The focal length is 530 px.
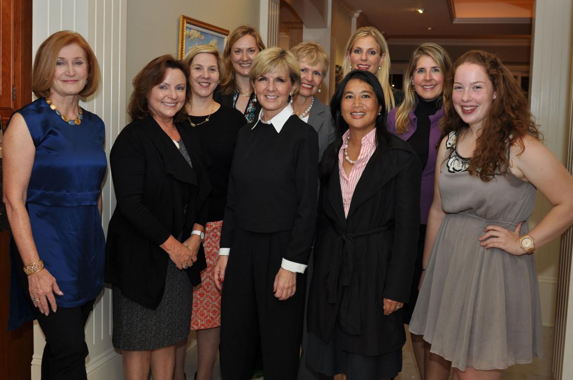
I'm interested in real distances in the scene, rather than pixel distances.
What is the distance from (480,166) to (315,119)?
1.07 metres

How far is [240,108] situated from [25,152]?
146 centimetres

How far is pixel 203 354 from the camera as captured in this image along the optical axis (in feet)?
10.4

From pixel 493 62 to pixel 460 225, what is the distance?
700 millimetres

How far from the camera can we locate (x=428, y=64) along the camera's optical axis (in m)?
2.93

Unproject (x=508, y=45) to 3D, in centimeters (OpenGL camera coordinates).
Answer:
(594, 385, -1412)

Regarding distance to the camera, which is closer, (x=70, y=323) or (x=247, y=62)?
(x=70, y=323)

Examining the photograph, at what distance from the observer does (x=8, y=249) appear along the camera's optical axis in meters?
2.81

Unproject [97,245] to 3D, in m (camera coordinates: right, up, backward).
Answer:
(-0.88, -0.26, -2.46)

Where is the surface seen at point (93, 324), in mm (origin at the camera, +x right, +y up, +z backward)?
(-1066, -742, -2920)

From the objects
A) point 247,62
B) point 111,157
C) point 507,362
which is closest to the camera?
point 507,362

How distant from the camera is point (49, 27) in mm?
2662

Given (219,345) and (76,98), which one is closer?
(76,98)

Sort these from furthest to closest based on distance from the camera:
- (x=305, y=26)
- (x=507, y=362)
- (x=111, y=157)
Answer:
1. (x=305, y=26)
2. (x=111, y=157)
3. (x=507, y=362)

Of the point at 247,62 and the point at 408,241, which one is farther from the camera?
the point at 247,62

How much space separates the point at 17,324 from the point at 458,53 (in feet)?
46.3

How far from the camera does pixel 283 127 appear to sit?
2.52 m

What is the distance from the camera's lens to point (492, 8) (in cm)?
1150

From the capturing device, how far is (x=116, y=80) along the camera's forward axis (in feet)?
9.77

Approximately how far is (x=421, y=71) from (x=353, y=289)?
4.41 ft

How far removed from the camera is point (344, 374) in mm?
2412

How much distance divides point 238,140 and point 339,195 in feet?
2.06

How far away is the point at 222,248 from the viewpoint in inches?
106
